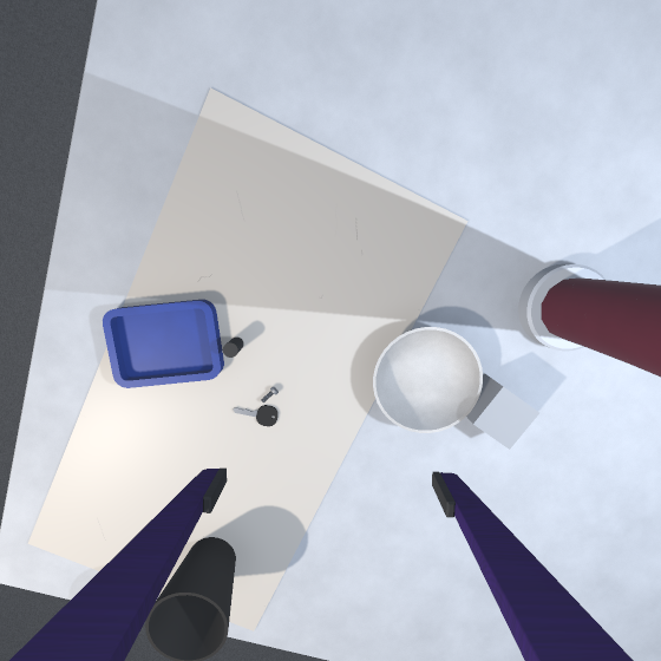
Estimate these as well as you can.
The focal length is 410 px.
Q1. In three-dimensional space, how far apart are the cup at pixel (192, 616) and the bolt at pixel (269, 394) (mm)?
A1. 250 millimetres

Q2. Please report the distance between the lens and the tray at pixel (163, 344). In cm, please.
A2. 43.8 centimetres

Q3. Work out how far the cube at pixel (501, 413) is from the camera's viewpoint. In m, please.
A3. 0.414 metres

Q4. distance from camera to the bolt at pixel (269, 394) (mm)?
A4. 447 millimetres

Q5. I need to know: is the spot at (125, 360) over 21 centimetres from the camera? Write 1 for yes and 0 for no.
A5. 1

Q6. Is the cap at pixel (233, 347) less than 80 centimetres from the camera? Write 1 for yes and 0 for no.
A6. 1

